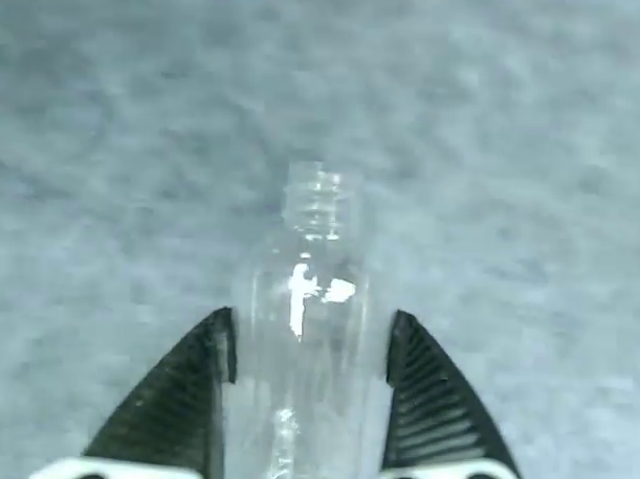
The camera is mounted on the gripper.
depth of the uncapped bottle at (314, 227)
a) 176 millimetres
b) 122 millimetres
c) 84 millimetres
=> b)
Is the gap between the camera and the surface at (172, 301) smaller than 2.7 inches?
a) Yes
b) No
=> b)
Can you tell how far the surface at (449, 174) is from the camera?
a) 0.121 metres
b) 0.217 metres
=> a)
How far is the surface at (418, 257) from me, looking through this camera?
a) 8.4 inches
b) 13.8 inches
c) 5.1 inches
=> c)
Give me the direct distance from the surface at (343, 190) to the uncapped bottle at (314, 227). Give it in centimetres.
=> 1.2 centimetres
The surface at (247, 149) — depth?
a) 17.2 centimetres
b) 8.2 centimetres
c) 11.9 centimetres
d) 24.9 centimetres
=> c)
